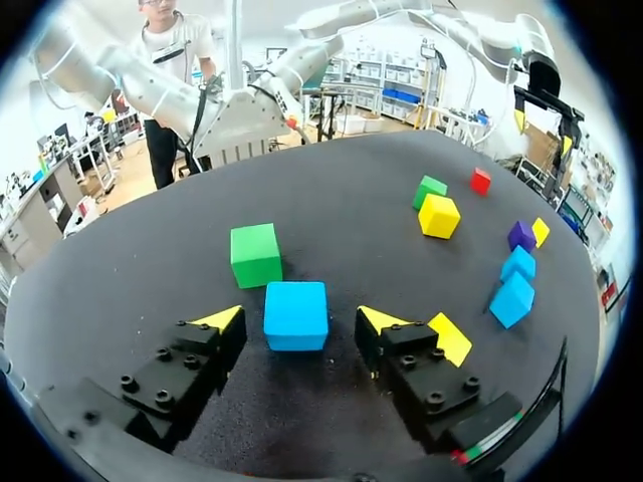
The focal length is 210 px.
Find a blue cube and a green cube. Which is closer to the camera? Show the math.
Blue cube: pixel (296, 314), depth ≈ 9.5 cm
Green cube: pixel (255, 254), depth ≈ 12.3 cm
Compare the depths: 9.5 < 12.3
Closer: blue cube
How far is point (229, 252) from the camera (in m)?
0.16
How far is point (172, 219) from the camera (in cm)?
18.9
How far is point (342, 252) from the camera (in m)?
0.17
